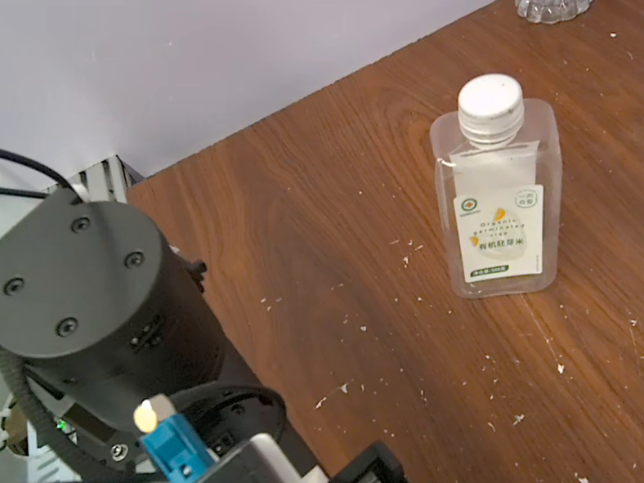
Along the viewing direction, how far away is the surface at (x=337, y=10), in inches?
27.0 inches
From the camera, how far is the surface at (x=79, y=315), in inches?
7.7 inches
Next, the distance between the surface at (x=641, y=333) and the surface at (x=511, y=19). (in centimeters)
44.4 centimeters
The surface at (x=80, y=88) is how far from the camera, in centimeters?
65.5 centimeters
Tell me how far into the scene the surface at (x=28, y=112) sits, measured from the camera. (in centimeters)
65.2 centimeters
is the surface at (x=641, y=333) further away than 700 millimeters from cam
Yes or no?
No
